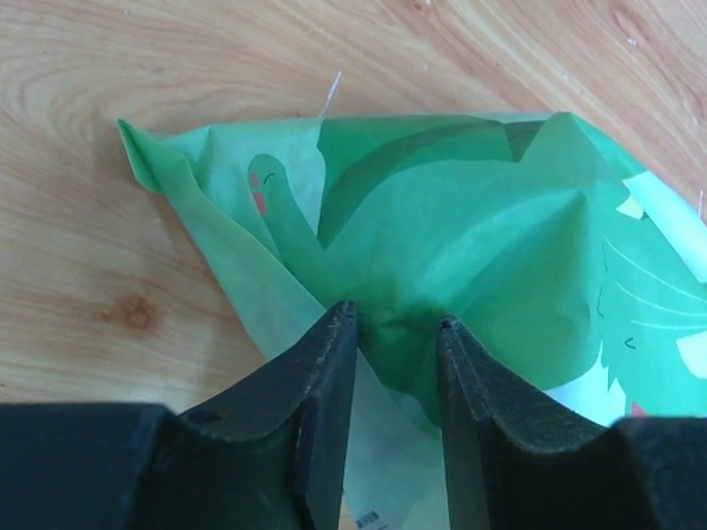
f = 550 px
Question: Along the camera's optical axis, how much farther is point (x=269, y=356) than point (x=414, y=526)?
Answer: Roughly 2.6 cm.

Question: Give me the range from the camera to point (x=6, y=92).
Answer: About 15.2 cm.

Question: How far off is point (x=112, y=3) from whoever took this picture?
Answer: Its depth is about 16.4 cm.

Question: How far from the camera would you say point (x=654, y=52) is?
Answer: It's about 34.8 cm away.

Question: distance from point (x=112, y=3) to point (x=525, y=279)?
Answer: Estimated: 14.3 cm.

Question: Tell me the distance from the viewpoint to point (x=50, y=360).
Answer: Maybe 16.3 cm.

